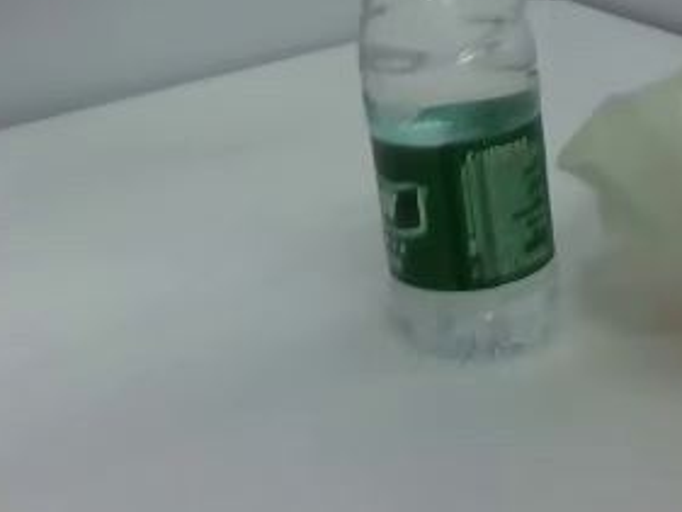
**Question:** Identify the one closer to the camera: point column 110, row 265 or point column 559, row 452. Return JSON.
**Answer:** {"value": "point column 559, row 452"}

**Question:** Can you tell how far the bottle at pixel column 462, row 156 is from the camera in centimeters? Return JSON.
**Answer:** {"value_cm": 48.0}

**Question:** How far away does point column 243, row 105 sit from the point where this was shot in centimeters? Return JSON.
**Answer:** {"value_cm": 84.0}

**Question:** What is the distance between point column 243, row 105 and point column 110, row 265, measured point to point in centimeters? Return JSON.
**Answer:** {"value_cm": 22.1}

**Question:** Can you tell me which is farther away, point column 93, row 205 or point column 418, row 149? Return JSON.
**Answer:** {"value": "point column 93, row 205"}

